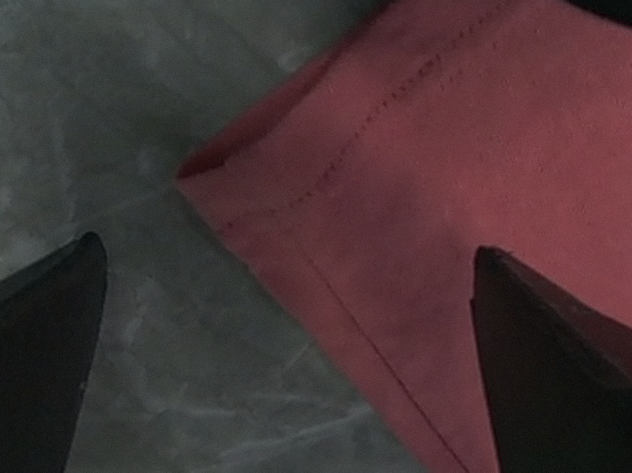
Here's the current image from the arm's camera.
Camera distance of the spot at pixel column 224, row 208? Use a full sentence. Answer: In this image, the depth of the spot at pixel column 224, row 208 is roughly 6.1 inches.
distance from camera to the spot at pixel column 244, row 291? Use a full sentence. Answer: From where the picture was taken, the spot at pixel column 244, row 291 is about 6.4 inches away.
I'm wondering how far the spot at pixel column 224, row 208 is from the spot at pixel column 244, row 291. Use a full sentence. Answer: Taking depth into account, the spot at pixel column 244, row 291 and the spot at pixel column 224, row 208 are 0.8 inches apart.
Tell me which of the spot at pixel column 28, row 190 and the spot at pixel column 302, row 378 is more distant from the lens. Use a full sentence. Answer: Comparing how far the spot at pixel column 28, row 190 and the spot at pixel column 302, row 378 are from the camera, the farther is the spot at pixel column 302, row 378.
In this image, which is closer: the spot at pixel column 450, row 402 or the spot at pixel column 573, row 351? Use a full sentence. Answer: Checking the spot at pixel column 450, row 402 against the spot at pixel column 573, row 351, the one with less depth is the spot at pixel column 573, row 351.
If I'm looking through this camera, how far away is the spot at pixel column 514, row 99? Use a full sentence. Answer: Measured from the camera, the spot at pixel column 514, row 99 is 6.3 inches away.
